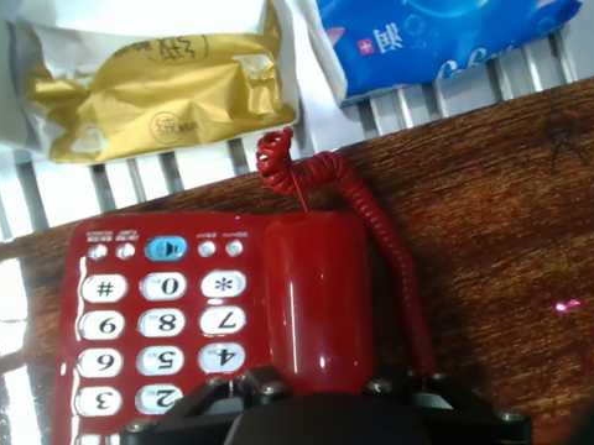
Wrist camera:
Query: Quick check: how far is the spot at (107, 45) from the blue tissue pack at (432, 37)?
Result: 169 mm.
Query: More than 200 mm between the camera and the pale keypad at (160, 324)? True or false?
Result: True.
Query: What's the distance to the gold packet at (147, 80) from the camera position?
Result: 298 mm.
